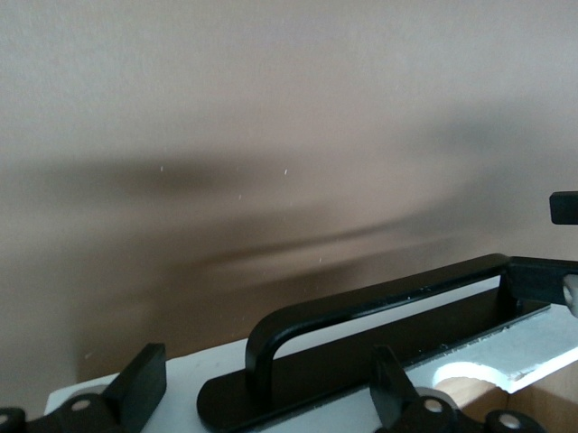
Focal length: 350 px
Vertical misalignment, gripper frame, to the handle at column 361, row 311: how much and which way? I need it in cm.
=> 2.1 cm up
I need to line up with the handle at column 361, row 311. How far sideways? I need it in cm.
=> 4.2 cm to the right
